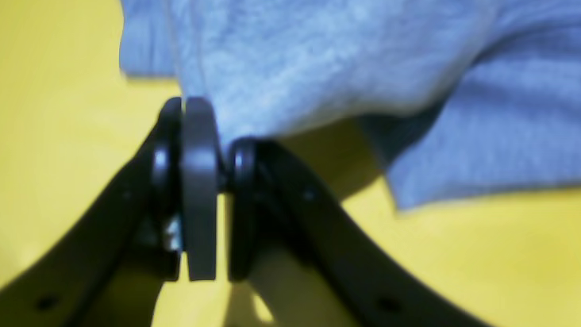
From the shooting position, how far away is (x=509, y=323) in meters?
0.225

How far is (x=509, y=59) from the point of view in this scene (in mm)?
213

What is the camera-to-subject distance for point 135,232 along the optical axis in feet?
0.232

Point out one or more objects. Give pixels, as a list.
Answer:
- shirt (338, 6)

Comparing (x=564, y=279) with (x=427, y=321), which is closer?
(x=427, y=321)

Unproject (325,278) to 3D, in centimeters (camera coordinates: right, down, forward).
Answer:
(0.5, 1.7, 6.7)

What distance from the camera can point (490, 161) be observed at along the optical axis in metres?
0.212

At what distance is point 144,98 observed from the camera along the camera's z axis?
24.3cm

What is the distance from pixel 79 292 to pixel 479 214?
20.4 centimetres

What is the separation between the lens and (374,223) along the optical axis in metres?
0.222

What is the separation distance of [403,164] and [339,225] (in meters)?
0.147

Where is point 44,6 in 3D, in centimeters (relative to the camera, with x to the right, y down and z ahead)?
(-15.5, -9.9, 25.0)

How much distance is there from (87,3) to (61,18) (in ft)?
0.064

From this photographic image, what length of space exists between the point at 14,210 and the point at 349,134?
0.655ft

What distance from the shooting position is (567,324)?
0.731 feet

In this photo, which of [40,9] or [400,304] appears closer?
[400,304]

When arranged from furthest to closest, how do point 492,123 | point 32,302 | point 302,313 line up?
point 492,123 > point 302,313 > point 32,302

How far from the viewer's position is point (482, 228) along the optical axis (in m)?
0.226
